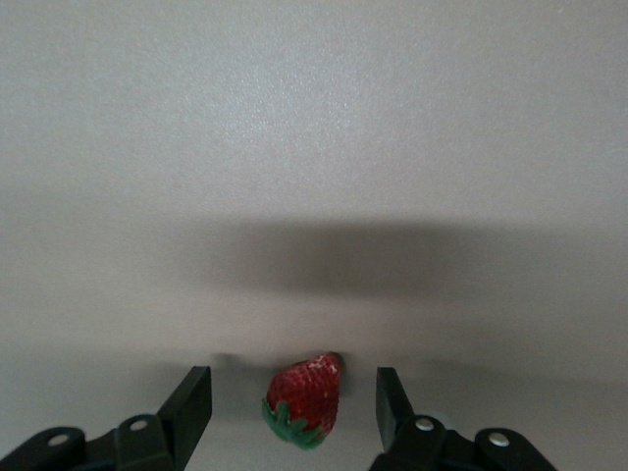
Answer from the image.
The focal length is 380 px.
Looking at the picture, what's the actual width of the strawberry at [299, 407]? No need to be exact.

Best guess: 1in.

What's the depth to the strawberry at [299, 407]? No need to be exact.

It's roughly 6in from the lens.

